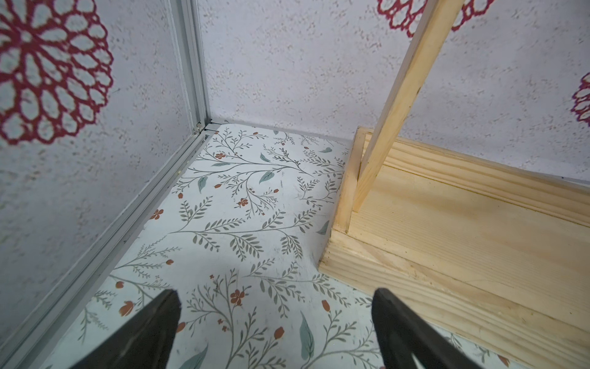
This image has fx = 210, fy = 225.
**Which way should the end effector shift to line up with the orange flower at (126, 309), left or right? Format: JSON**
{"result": "left"}

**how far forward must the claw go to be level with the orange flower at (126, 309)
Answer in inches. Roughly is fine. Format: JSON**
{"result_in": 2}

